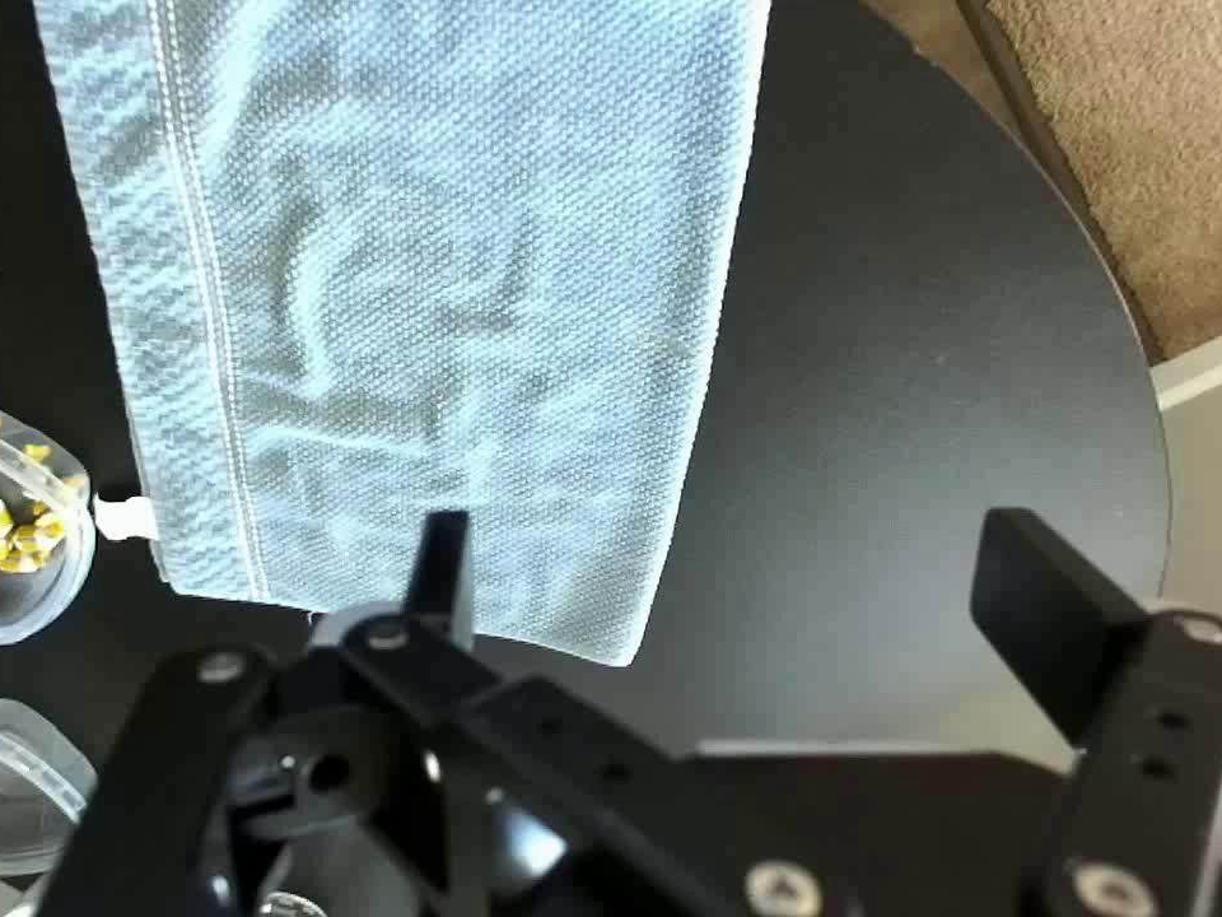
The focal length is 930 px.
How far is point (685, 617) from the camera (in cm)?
63.5
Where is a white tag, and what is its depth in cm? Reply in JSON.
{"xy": [125, 520], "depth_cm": 61.2}
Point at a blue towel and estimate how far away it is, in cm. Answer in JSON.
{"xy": [407, 189], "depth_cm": 46.7}
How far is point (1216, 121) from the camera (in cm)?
122.2
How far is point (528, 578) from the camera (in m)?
0.62
